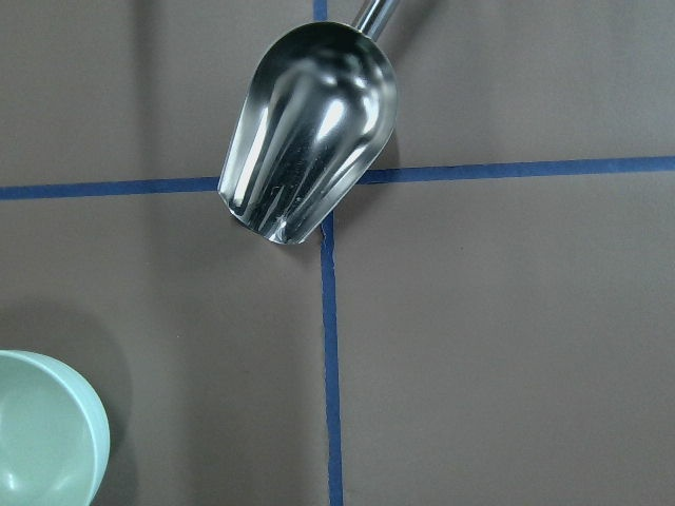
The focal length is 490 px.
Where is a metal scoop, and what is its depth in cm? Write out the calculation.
Location: (307, 133)
Endpoints: (276, 243), (348, 26)
Size in pixels = sqrt((348 - 276)^2 + (243 - 26)^2) = 229 px
Physical size: about 15.0 cm
Depth = focal length * physical size / size in pixels = 490 * 15.0 / 229 = 32.1 cm
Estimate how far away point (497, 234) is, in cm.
34.5
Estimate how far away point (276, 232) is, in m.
0.346
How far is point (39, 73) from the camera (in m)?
0.365
